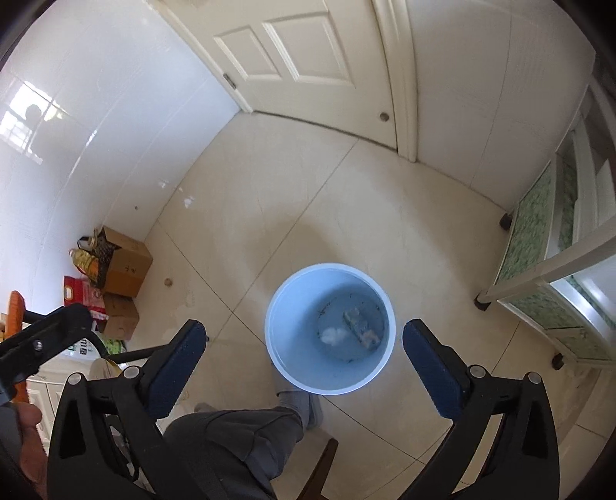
Input: what is distance between the point at (x=134, y=289) and the point at (x=130, y=152)
Options: 1176 mm | 425 mm | 707 mm | 256 mm
Output: 707 mm
Input: Estimate the camera's range to the point at (x=316, y=395).
Options: 622 mm | 905 mm
Output: 622 mm
Input: How far does the point at (x=388, y=438) sit from the point at (x=274, y=169)?
Options: 1073 mm | 2013 mm
Output: 1073 mm
Input: Where along the depth axis is the point at (x=130, y=152), counting from the camera?
Options: 863 mm | 1485 mm
Output: 863 mm
Input: what is distance of the point at (x=134, y=289) to the camera
Options: 1028 mm | 500 mm | 243 mm
Output: 1028 mm
Input: Of the point at (x=274, y=169) and the point at (x=388, y=438), which has the smaller depth?
Options: the point at (x=274, y=169) | the point at (x=388, y=438)
Output: the point at (x=388, y=438)
Input: depth from camera for the point at (x=283, y=217)
Options: 863 mm | 1652 mm | 451 mm | 3162 mm
Output: 863 mm
Input: how far is it the point at (x=283, y=217) to the point at (x=454, y=107)
Options: 340 mm | 86 mm | 676 mm | 171 mm
Output: 676 mm
